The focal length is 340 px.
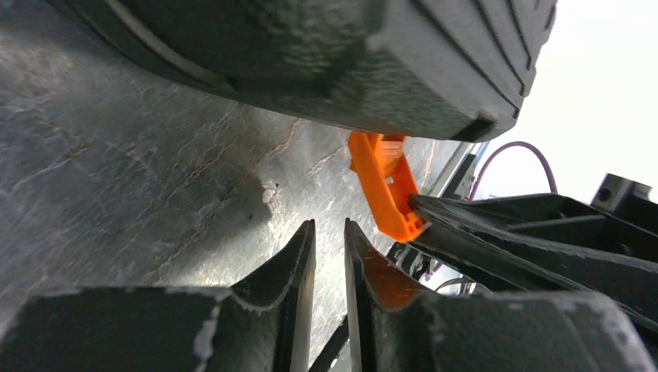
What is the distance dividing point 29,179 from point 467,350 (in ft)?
0.30

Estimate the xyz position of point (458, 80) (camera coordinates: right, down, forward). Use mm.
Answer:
(32, -27, 85)

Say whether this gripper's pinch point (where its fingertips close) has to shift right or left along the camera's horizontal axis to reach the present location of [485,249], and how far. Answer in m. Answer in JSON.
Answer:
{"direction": "right", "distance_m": 0.058}

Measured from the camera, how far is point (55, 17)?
6.8cm

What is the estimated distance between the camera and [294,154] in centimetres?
14.4

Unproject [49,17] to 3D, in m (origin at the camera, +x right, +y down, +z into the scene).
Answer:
(-0.057, -0.034, 0.067)

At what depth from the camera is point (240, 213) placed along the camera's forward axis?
0.13m

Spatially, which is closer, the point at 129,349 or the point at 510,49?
the point at 129,349

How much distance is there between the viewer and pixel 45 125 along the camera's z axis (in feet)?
0.23

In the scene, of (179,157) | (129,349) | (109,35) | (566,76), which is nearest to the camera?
(129,349)

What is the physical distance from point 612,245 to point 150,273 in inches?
6.73

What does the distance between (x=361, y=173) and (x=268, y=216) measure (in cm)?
4.4

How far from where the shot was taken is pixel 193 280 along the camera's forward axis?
0.12 metres

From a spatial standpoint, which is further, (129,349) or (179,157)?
(179,157)

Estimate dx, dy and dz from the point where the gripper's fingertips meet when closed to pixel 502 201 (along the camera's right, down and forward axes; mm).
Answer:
(78, -12, 3)

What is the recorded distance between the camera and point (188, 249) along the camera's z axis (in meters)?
0.11

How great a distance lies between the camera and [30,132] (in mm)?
70

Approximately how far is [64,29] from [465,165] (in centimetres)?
41.4

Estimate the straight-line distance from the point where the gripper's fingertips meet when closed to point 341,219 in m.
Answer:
0.05

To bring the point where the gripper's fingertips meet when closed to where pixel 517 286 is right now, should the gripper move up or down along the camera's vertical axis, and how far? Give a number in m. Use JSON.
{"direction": "down", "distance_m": 0.017}

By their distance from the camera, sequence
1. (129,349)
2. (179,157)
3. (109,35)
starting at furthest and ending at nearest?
(179,157) > (109,35) > (129,349)

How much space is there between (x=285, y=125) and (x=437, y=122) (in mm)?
62

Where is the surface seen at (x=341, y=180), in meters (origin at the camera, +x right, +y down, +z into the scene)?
(0.004, -0.004, 0.186)

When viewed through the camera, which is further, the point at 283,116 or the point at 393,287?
the point at 283,116

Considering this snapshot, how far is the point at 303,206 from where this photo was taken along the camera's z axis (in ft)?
0.53

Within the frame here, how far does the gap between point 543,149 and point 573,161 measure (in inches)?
2.01

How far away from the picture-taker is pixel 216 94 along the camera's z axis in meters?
0.10
